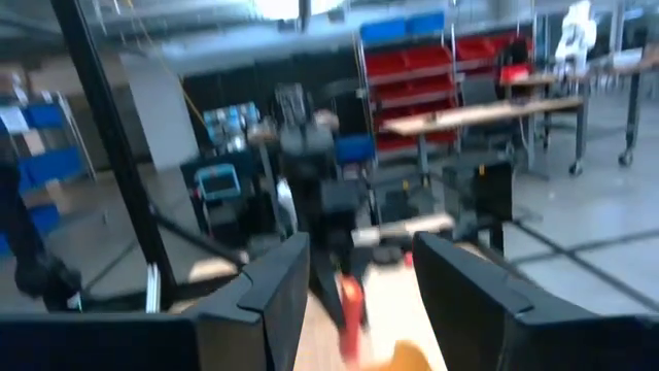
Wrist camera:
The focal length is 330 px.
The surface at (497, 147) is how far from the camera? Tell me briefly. Close to 3.69 m.
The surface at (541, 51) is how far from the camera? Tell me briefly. Close to 4.35 m.
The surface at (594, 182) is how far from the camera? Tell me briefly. Close to 3.00 m.
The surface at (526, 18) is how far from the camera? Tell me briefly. Close to 4.35 m.
